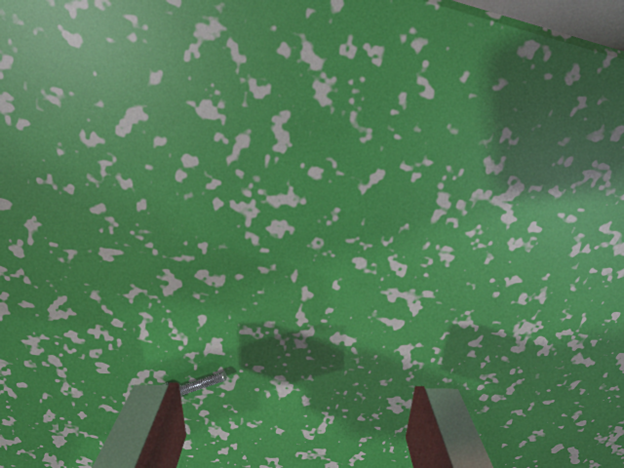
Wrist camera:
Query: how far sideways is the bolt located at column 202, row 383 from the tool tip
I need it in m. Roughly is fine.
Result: left: 0.03 metres
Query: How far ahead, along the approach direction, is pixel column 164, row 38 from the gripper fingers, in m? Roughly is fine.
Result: 0.03 metres
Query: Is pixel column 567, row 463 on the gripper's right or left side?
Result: right
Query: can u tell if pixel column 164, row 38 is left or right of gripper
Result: left
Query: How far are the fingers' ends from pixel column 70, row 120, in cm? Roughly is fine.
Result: 9 centimetres
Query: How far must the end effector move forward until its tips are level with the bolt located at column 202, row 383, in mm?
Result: 25 millimetres
